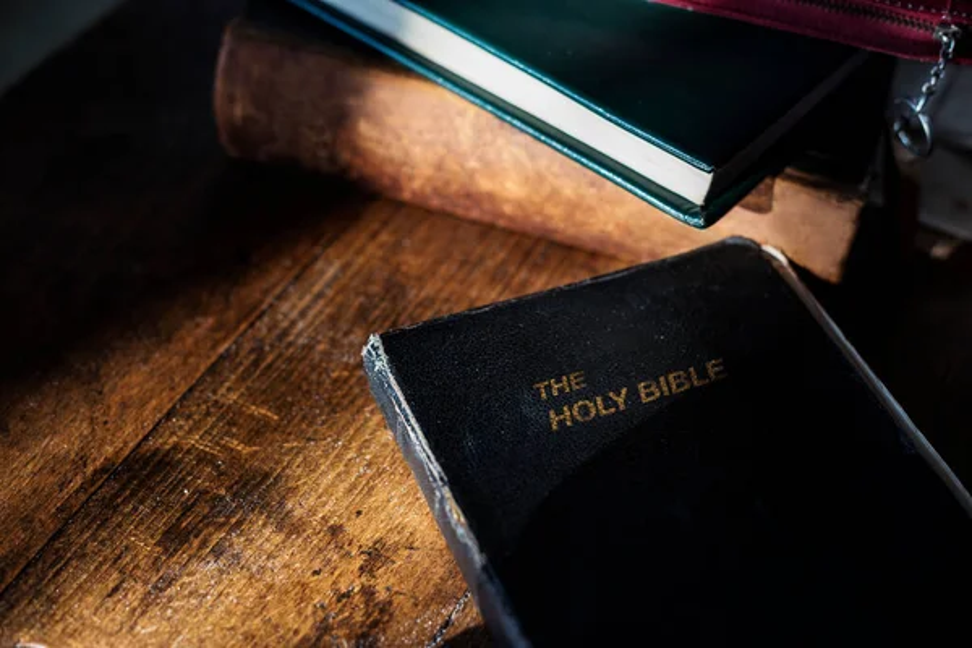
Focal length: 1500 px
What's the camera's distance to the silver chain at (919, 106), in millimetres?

453 mm

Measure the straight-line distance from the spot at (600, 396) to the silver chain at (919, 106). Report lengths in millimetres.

137 mm

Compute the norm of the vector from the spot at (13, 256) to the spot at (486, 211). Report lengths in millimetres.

154 mm

